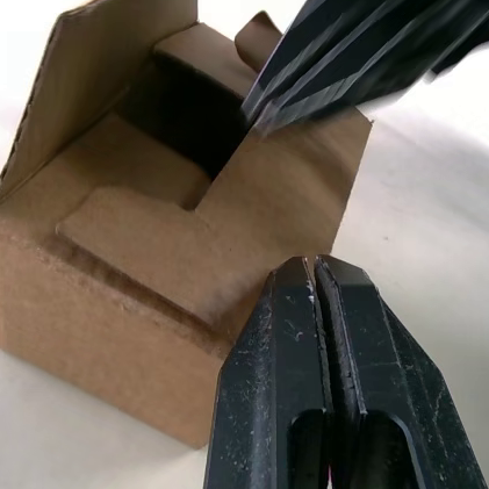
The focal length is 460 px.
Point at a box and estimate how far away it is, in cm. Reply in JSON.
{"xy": [139, 221], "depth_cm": 9.0}
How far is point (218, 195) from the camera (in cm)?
10.3
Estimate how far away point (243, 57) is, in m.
0.13
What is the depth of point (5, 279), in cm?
9.4
